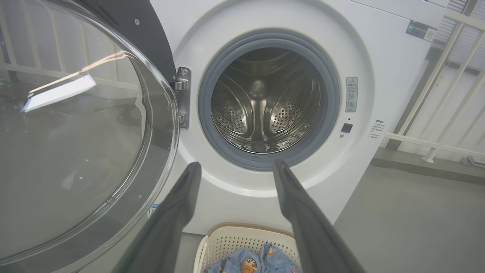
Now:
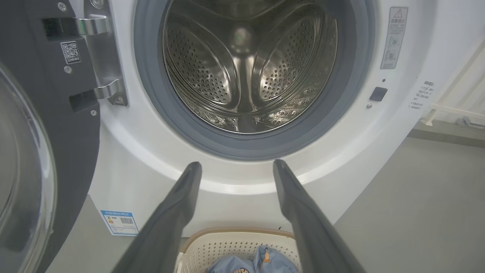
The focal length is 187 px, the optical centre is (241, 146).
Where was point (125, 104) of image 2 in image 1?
[186, 127]
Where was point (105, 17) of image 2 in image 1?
[187, 80]
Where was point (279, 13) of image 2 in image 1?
[285, 72]
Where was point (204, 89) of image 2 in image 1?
[227, 122]
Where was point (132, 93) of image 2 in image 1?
[191, 121]
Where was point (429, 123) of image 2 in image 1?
[430, 160]
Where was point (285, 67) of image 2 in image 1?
[290, 108]
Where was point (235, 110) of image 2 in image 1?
[249, 138]
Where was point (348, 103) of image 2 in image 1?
[327, 133]
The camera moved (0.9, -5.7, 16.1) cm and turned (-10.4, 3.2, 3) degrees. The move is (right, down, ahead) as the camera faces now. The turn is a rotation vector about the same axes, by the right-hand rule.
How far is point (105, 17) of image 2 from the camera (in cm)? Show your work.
In image 1: (187, 80)
Lens distortion: too large to triangulate
Depth by eye ≈ 21.0 cm
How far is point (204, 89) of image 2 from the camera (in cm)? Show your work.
In image 1: (227, 122)
Lens distortion: small
With the camera's turn undone = (227, 122) rotated by (10.4, -3.2, -3) degrees = (213, 87)
Parallax in x = 213 − 204 = 9 px, too small to triangulate
Depth by eye ≈ 62.3 cm
